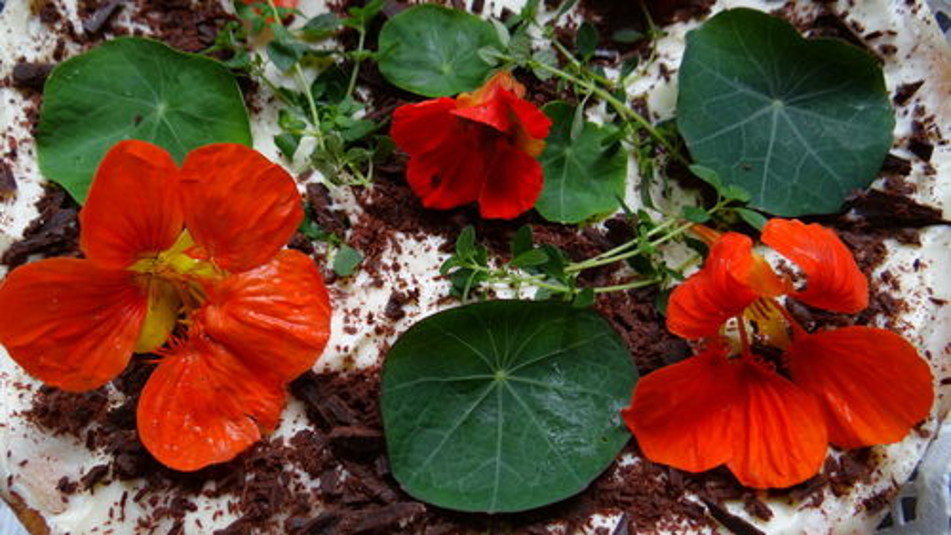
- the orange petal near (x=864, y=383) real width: 2.2 centimetres
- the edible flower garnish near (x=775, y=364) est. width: 5.0 centimetres
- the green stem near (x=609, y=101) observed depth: 27.1 centimetres
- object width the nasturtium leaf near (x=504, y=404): 4.6 centimetres
